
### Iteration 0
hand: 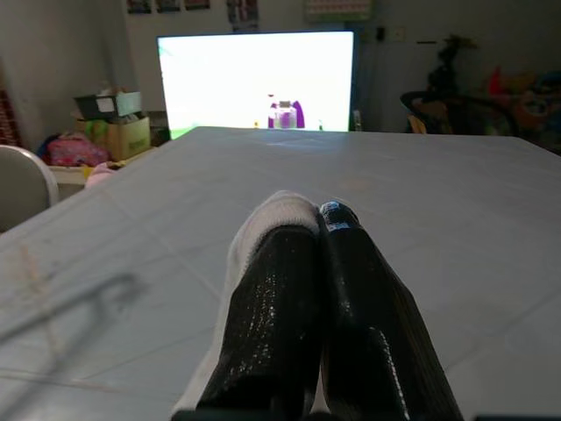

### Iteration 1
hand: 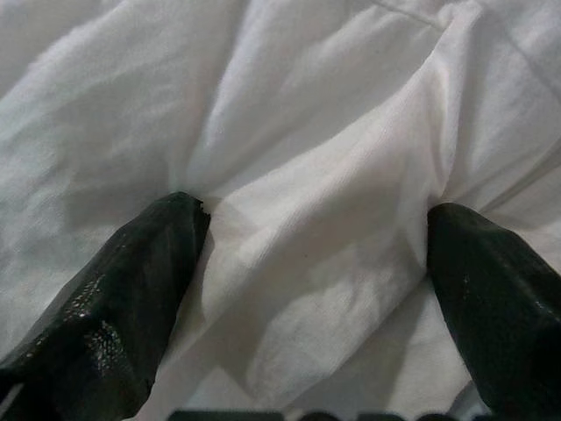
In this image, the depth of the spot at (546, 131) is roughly 9.1 centimeters.
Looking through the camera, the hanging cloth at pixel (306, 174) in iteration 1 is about 9.1 centimeters away.
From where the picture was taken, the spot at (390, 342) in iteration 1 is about 9.2 centimeters away.
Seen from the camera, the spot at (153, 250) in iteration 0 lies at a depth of 34.7 centimeters.
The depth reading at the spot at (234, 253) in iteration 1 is 8.8 centimeters.
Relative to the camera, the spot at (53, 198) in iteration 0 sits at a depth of 75.2 centimeters.
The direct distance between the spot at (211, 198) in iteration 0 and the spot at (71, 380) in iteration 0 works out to 27.5 centimeters.
